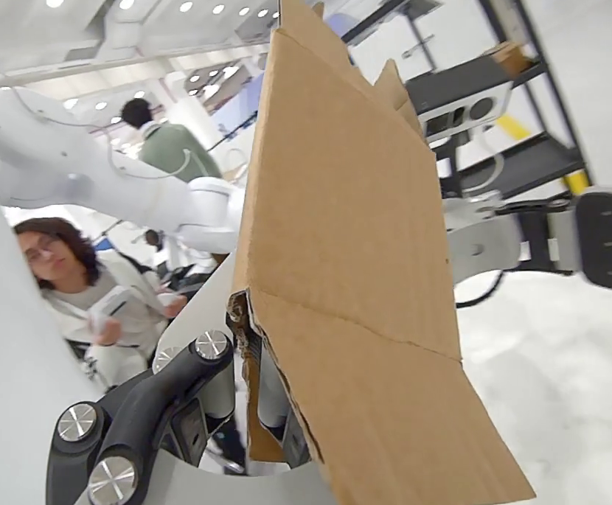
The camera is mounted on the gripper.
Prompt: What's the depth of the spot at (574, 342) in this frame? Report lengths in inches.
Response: 14.2

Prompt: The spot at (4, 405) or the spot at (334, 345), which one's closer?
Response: spot at (334, 345)

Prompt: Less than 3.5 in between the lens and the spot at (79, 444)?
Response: Yes.

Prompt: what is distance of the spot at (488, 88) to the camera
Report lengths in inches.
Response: 8.8

